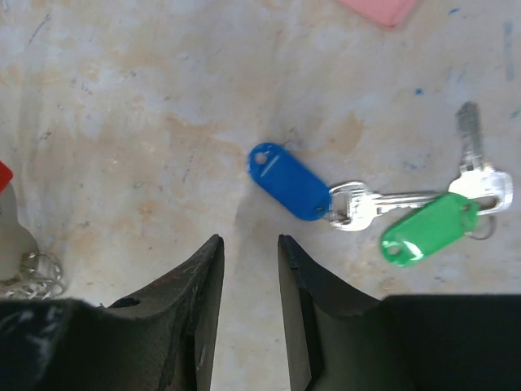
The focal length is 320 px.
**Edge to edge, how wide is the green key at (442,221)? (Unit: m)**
0.021m

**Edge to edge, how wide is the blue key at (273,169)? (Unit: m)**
0.021m

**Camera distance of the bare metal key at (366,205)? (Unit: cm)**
15.9cm

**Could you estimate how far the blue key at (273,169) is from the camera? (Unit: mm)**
160mm

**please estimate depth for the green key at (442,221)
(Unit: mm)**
152mm

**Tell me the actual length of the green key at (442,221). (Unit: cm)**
4.9cm

